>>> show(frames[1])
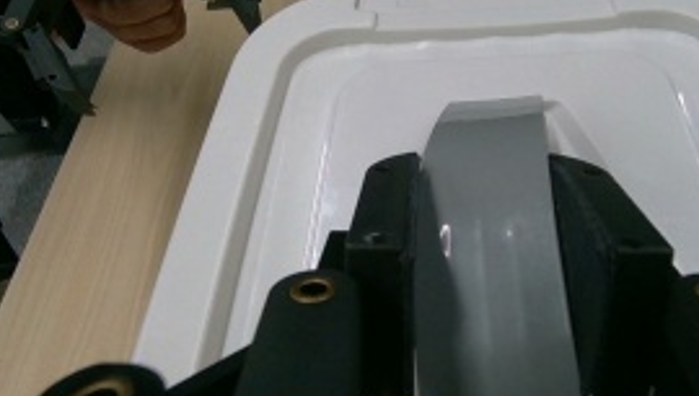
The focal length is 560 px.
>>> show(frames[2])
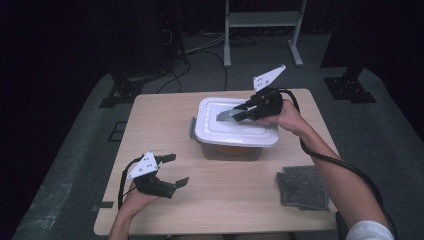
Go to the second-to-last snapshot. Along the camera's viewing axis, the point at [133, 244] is 37.6 cm out.
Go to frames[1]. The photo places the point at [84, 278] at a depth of 36.7 cm.
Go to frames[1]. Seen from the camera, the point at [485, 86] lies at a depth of 16.2 cm.
